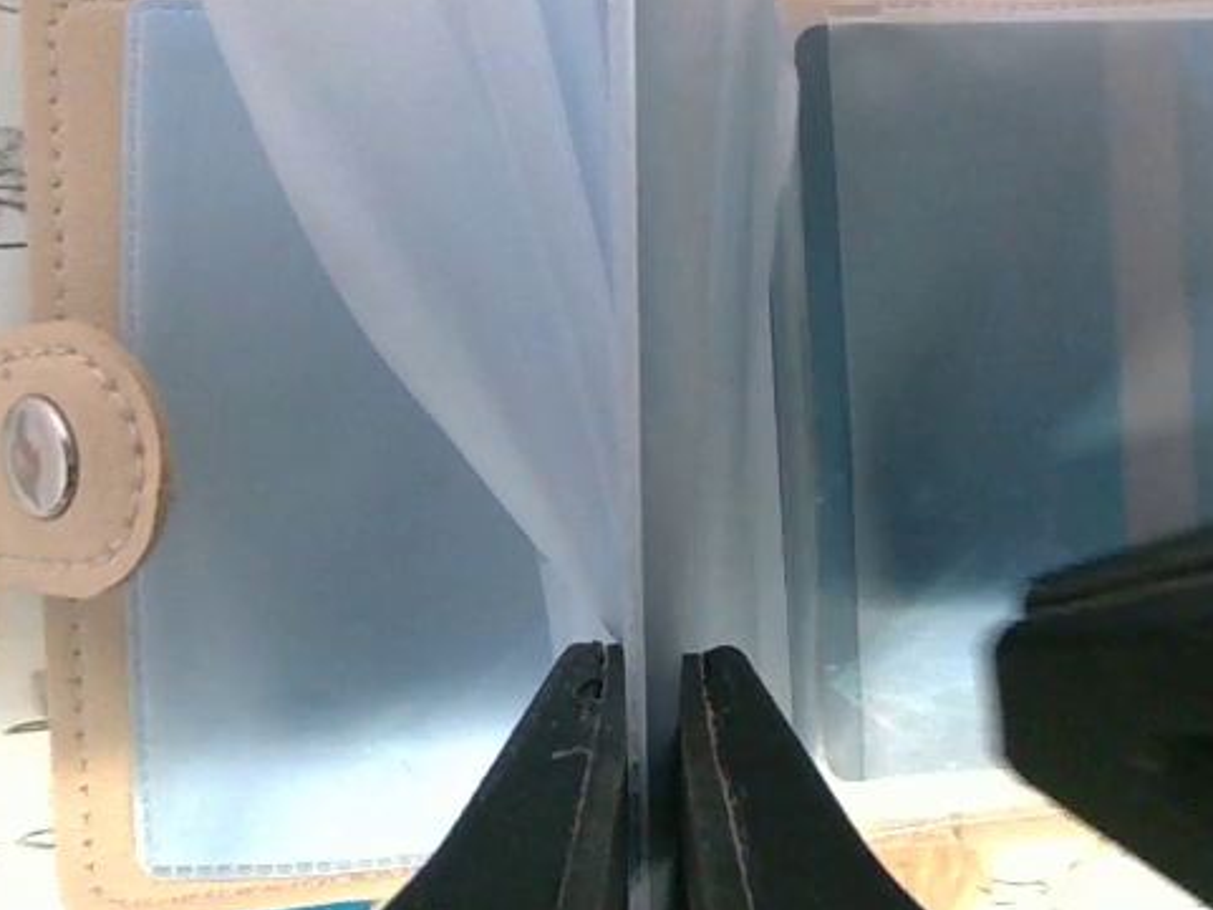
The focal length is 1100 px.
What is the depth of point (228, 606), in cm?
12.5
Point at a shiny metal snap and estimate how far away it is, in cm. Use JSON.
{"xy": [34, 427], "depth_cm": 12.0}
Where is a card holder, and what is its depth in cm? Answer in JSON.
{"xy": [79, 545], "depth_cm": 12.1}
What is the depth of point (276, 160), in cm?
12.4
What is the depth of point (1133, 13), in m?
0.138
